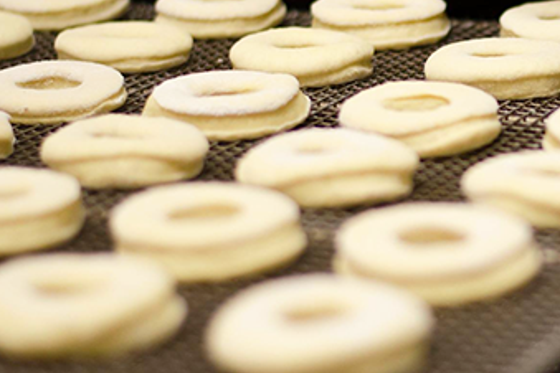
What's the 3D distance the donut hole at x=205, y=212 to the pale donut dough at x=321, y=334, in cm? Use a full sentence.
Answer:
Going straight from the donut hole at x=205, y=212 to the pale donut dough at x=321, y=334 covers 16.2 centimetres.
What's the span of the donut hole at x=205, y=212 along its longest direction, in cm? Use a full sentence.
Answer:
The estimated length of the donut hole at x=205, y=212 is 3.6 centimetres.
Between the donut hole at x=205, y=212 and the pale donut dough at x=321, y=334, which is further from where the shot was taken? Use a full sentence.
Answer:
When the pale donut dough at x=321, y=334 and the donut hole at x=205, y=212 are compared by camera distance, the farther is the donut hole.
